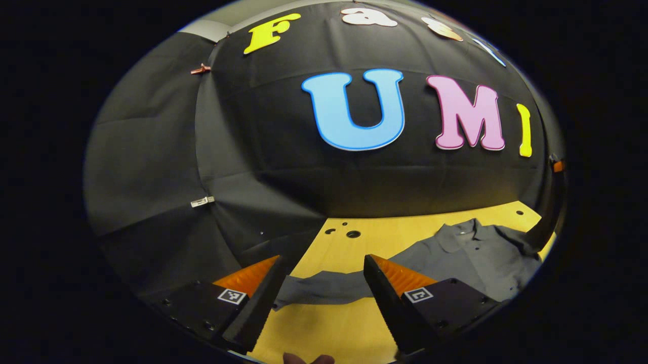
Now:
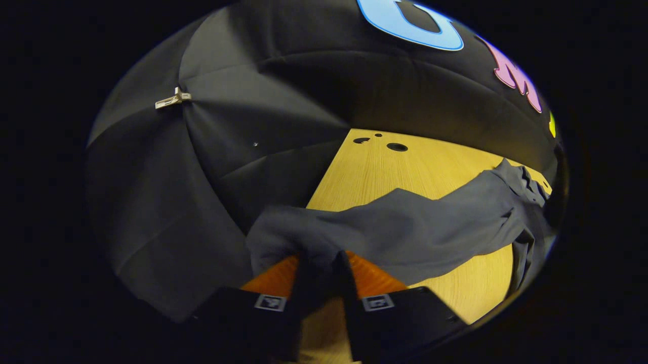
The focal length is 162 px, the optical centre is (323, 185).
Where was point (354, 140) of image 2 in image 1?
[325, 231]
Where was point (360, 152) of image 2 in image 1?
[325, 242]
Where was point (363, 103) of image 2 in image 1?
[330, 202]
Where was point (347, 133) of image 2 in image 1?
[323, 223]
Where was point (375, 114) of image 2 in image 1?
[341, 208]
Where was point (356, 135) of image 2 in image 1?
[328, 226]
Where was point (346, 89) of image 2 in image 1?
[317, 195]
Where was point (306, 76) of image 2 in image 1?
[289, 187]
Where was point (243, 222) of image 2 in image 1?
hidden
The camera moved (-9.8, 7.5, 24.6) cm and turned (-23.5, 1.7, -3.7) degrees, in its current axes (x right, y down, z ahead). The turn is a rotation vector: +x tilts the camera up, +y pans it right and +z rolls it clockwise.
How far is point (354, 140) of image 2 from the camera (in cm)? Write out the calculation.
Same point in image 1: (325, 231)
Lens distortion: too large to triangulate
Estimated depth ~ 41.6 cm
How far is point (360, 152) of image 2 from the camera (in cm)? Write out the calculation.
Same point in image 1: (325, 242)
Lens distortion: too large to triangulate
Estimated depth ~ 35.8 cm
